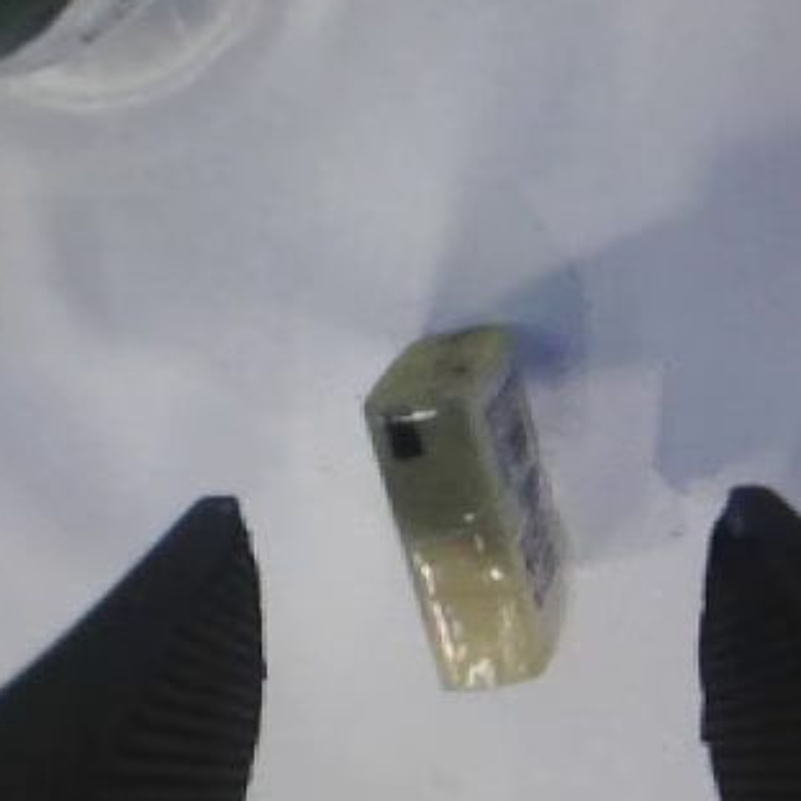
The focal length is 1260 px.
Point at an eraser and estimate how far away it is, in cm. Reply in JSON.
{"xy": [471, 509], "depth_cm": 12.6}
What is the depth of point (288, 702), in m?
0.165
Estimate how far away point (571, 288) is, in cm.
14.1
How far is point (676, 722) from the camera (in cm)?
15.3
